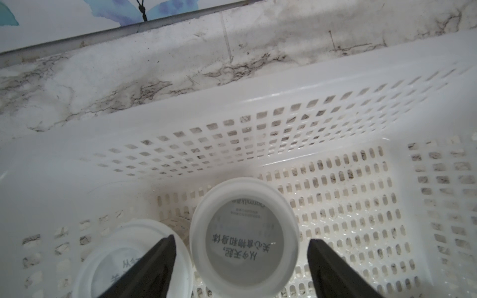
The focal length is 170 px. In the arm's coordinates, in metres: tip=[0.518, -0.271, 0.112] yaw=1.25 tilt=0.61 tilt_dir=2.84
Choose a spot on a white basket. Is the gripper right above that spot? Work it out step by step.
White basket: pixel (257, 103)
Going straight down, the gripper lands at: (242, 213)
Gap right in the image ≈ 0.010 m
Gap up in the image ≈ 0.074 m
Image right, in the arm's axes = (cos(yaw), sin(yaw)) = (cos(1.25), sin(1.25)) = (0.315, 0.949)
Image up, in the arm's axes = (-sin(yaw), cos(yaw)) = (-0.949, 0.315)
Move = gap right × image right + gap up × image up = 0.010 × (0.315, 0.949) + 0.074 × (-0.949, 0.315) = (-0.067, 0.033) m
Goal = tip + move = (0.518, -0.271) + (-0.067, 0.033) = (0.451, -0.238) m
Distance to move = √((-0.067)² + 0.033²) = 0.075 m
Lined up (within 0.02 m)? 0.075 ≥ 0.02, so no
